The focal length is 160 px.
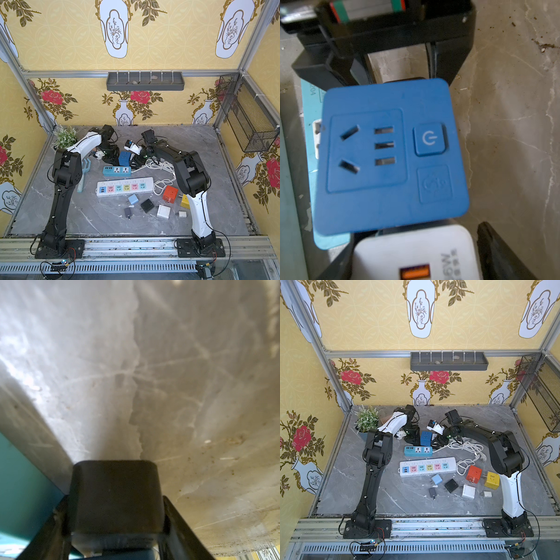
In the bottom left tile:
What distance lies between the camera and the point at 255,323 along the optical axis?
0.152 ft

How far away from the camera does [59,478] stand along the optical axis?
0.087 m

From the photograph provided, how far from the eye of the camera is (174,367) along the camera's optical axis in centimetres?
4.9

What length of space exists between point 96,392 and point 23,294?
0.029 meters

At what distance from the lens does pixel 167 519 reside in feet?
0.257

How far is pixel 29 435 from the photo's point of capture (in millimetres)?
58

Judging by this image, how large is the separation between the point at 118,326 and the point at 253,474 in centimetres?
11.3

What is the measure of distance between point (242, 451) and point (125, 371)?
0.237 feet

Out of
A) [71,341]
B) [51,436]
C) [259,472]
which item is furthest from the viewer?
[259,472]

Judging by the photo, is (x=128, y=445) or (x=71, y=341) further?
(x=128, y=445)

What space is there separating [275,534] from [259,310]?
0.364 m

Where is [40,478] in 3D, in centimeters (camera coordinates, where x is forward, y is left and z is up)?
(7.8, 5.5, -3.0)

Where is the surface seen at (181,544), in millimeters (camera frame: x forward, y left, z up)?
(66, -15, -46)

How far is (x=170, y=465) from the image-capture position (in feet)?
0.296

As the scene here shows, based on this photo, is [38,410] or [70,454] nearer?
[38,410]

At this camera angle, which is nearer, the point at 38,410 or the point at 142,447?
the point at 38,410

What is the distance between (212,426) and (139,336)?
1.85 inches

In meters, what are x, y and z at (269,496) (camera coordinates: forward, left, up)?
(0.146, -0.100, -0.057)

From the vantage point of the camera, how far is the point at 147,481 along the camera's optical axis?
7.7cm

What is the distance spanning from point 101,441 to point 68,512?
3.5cm

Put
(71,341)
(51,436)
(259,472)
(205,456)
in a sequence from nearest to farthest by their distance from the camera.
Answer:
(71,341)
(51,436)
(205,456)
(259,472)

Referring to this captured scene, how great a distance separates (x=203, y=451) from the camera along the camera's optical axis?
8.4 cm

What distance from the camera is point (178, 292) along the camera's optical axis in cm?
3.8
